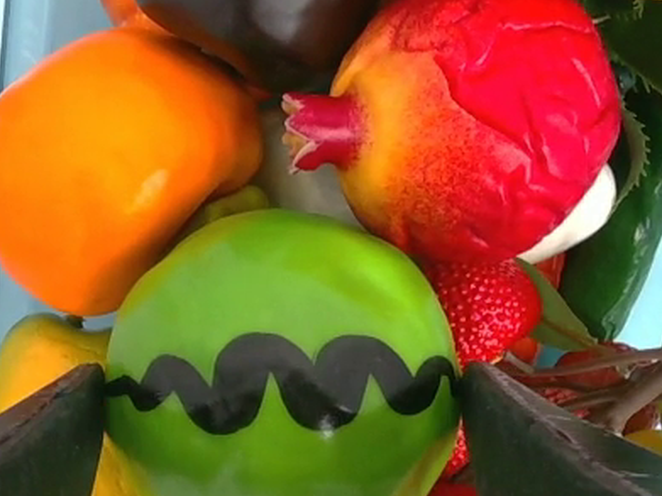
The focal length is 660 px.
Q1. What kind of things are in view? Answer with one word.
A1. Fruit

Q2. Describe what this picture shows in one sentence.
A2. A close view of a pile of colourful fruit, including a red pomegranate, an orange one and a round green one with a wavy black line across it, with dark gripper jaws at the lower left and right.

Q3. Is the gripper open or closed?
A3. The gripper is open, with its two dark jaws spread wide apart.

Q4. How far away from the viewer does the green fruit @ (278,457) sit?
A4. About 11.6 centimeters.

